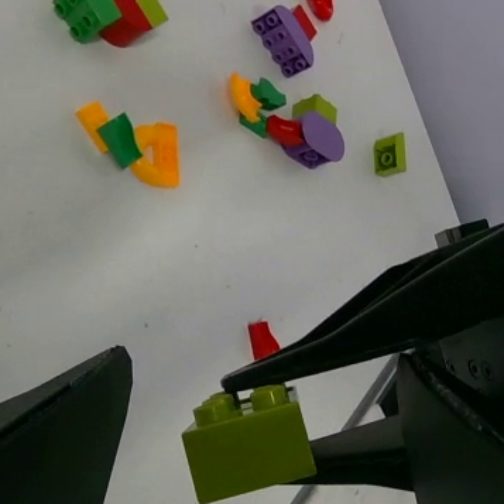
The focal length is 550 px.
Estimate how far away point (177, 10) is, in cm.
44.9
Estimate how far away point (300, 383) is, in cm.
51.5
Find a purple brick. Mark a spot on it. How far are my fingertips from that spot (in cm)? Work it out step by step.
Where the fingertips would meet: pixel (261, 360), depth ~ 14.9 cm
Purple brick: pixel (280, 30), depth ~ 50.5 cm
Forward = object depth - fingertip depth = 50.5 - 14.9 = 35.6 cm
Right of the fingertips ~ 0.3 cm
Down from the fingertips ~ -26.0 cm
Distance = sqrt(forward**2 + right**2 + down**2) = sqrt(35.6**2 + 0.3**2 + (-26.0)**2) = 44.1 cm
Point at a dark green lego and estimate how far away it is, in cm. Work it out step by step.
Location: (117, 132)
Edges: (110, 121), (134, 160)
Span in pixels = sqrt((134 - 110)**2 + (160 - 121)**2) = 46 px
Physical span ~ 2.9 cm
Distance from the camera = focal length * physical span / span in pixels = 550 * 2.9 / 46 = 34.7 cm
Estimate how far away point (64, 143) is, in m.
0.367
